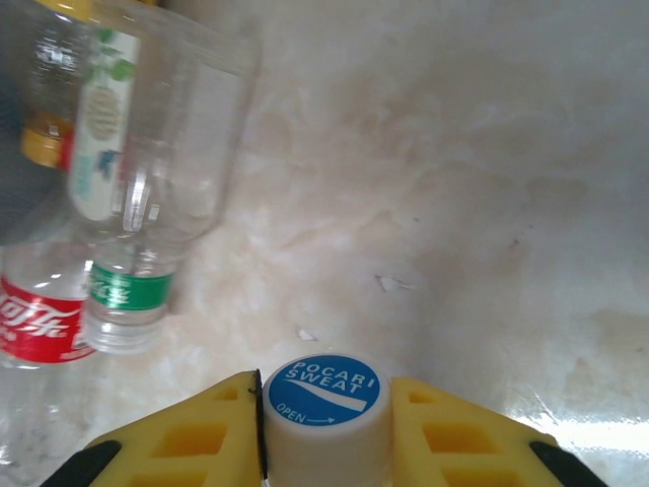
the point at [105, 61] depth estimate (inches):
6.1
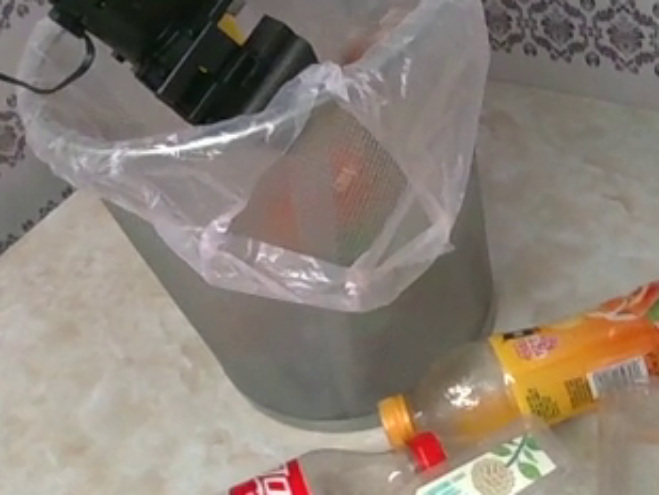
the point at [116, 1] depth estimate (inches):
14.2
